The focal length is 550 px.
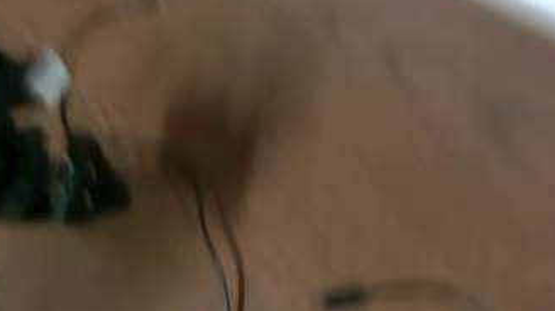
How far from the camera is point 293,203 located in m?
0.46

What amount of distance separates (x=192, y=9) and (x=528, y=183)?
14.70 inches

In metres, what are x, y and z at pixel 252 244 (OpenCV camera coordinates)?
(-0.021, 0.073, 0.447)

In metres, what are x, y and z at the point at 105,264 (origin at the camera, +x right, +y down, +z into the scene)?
(-0.153, 0.097, 0.471)

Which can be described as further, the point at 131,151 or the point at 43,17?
the point at 43,17

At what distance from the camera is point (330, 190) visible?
454 millimetres

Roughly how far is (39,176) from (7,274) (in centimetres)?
20.3

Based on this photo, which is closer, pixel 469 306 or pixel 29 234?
pixel 469 306

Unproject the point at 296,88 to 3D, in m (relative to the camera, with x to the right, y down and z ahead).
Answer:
(0.016, -0.060, 0.512)

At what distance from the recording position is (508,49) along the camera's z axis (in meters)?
0.48

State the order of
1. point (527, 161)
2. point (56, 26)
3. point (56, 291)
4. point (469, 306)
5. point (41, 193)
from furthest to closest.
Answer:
point (56, 26)
point (56, 291)
point (527, 161)
point (469, 306)
point (41, 193)

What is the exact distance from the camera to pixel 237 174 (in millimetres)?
483

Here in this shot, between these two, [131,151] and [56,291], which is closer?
[56,291]

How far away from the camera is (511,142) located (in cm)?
43.8

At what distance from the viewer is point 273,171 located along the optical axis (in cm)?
47.5

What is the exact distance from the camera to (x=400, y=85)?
0.49 meters

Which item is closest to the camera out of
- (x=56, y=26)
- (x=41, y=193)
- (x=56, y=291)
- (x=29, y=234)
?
(x=41, y=193)

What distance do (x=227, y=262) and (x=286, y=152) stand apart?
109 mm

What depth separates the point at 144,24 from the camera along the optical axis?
605 millimetres

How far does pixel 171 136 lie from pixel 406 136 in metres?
0.21

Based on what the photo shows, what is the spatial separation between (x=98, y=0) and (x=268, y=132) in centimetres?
30.1

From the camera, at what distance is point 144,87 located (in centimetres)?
56.0

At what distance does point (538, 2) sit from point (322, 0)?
18.7 cm
